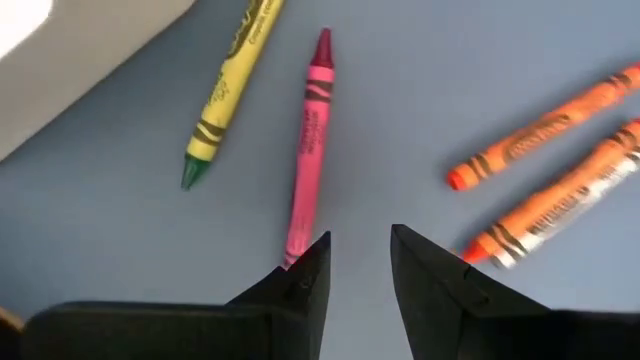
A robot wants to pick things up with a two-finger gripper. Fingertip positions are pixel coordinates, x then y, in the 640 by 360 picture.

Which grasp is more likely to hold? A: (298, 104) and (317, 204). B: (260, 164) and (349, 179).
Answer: B

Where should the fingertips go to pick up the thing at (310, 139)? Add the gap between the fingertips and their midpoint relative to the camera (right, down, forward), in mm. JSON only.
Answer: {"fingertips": [[256, 163], [359, 149]], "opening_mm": 37, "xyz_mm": [-5, -10, 115]}

